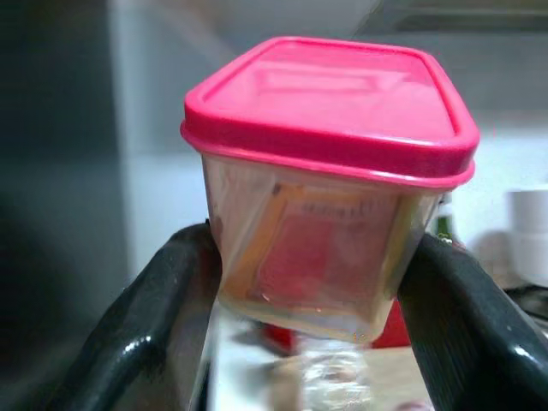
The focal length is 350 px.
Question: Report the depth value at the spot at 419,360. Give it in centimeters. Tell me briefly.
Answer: Depth: 8.6 centimetres.

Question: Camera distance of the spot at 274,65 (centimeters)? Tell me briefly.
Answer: About 10.6 centimetres from the camera.

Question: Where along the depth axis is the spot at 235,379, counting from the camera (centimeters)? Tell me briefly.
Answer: Looks like 42.6 centimetres.

